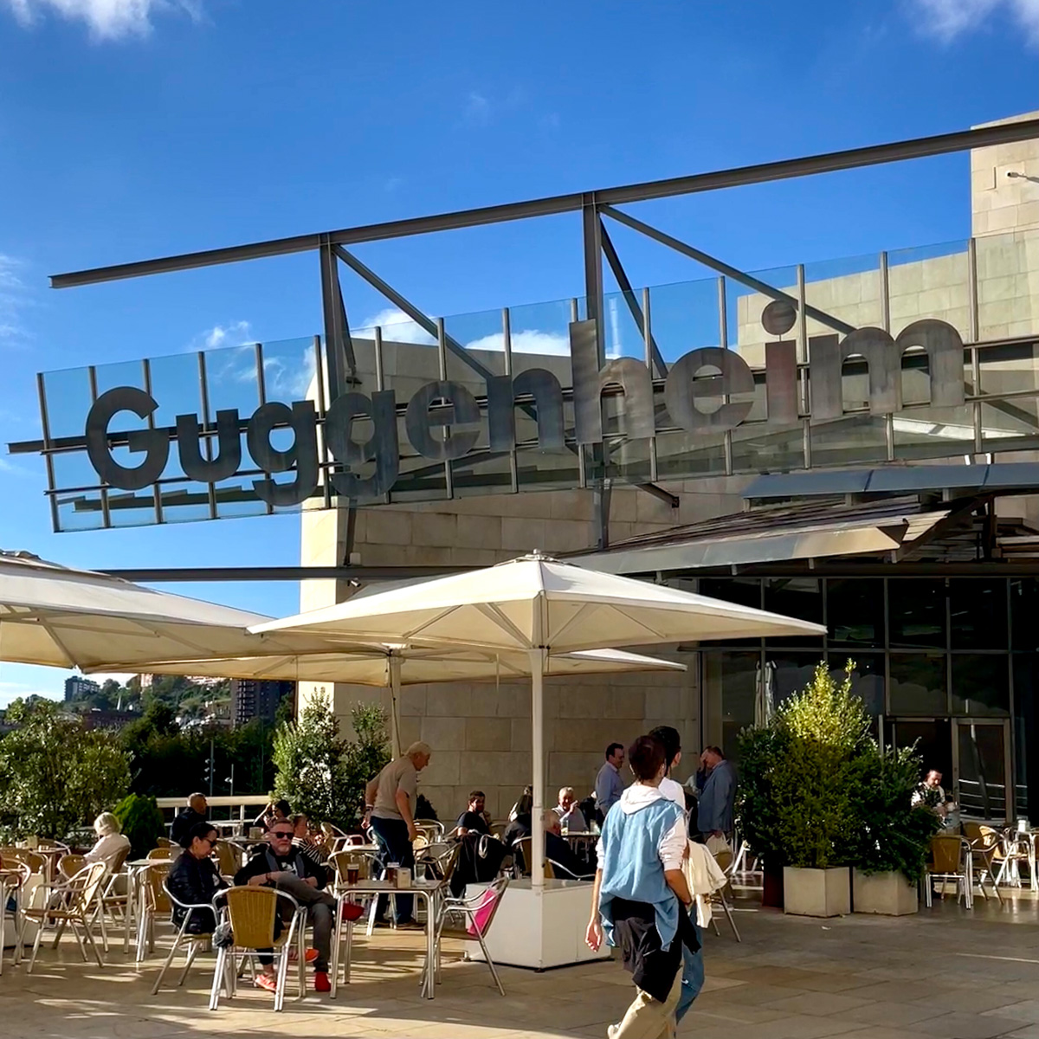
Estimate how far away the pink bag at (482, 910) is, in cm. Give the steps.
Endpoints: (492, 889), (472, 937)
Actual size ≈ 32.5 cm
Size in the image = √((492 − 472)² + (937 − 889)²) = 52 px
Focal length ≈ 1380 px
Depth = focal length × actual size / size in the image = 1380 × 32.5 / 52 = 862.5 cm
